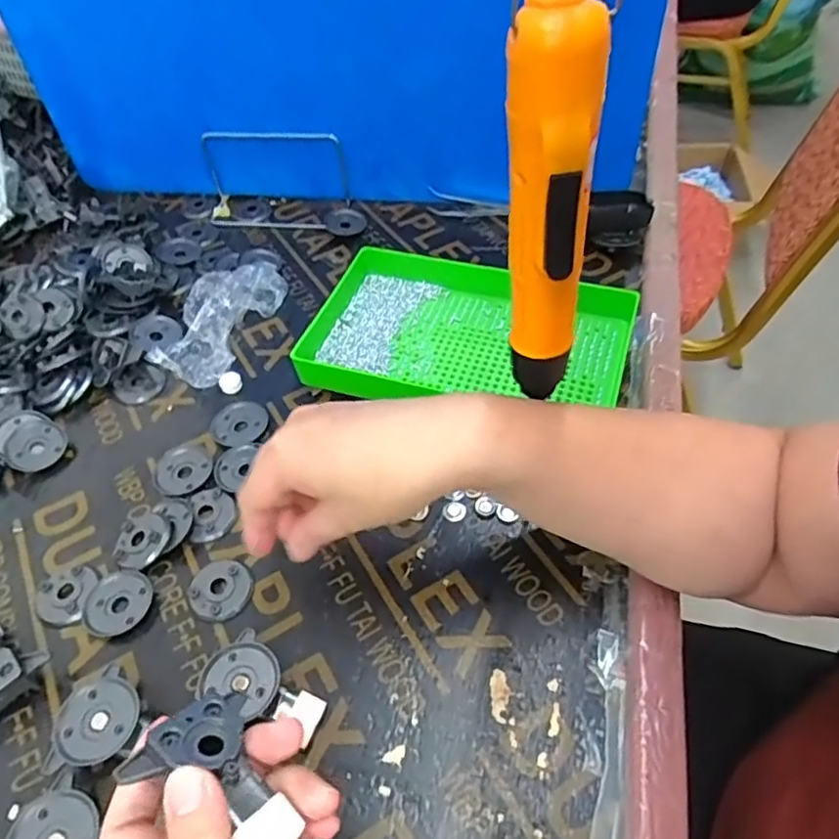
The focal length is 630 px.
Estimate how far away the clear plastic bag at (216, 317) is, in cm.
57.1
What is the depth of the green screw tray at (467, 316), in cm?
51.6
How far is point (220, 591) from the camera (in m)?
0.405
